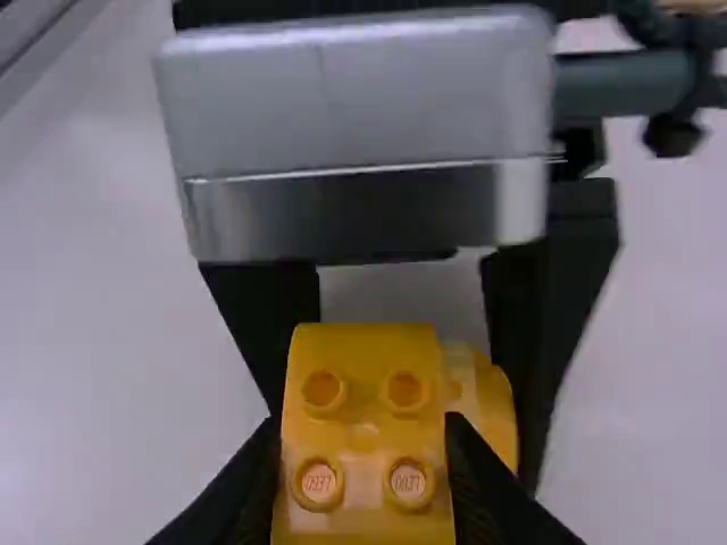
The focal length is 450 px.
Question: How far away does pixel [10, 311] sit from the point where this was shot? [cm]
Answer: roughly 18.9 cm

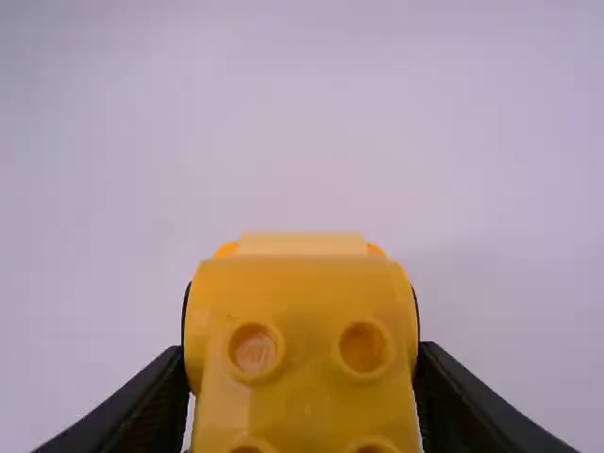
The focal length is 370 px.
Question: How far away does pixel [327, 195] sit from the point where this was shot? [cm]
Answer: roughly 20.6 cm

